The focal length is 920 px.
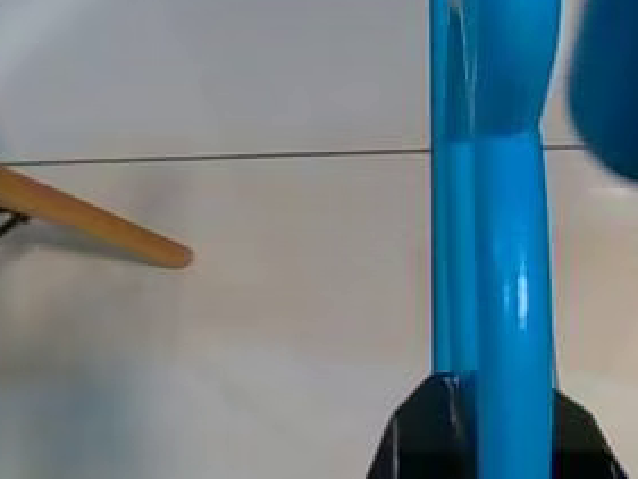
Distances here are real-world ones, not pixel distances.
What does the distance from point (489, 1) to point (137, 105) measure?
2.742 ft

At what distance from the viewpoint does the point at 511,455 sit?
6.7 cm

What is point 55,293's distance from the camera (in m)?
0.828

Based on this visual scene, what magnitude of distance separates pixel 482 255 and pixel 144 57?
0.865 meters

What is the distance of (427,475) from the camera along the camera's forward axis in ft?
0.255

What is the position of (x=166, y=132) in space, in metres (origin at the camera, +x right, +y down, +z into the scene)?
(-0.138, -0.097, 0.868)

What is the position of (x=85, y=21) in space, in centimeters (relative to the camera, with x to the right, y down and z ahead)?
(-22.2, -20.8, 91.6)

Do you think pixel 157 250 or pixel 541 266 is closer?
pixel 541 266

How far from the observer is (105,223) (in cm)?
79.6

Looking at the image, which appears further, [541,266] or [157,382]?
[157,382]

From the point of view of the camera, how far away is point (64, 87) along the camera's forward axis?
89.1 cm

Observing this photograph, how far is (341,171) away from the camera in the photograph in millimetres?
850

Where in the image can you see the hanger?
(491,207)

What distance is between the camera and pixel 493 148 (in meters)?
0.069

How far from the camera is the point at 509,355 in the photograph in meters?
0.067

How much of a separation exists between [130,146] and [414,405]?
31.58 inches

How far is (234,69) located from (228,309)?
0.776 feet
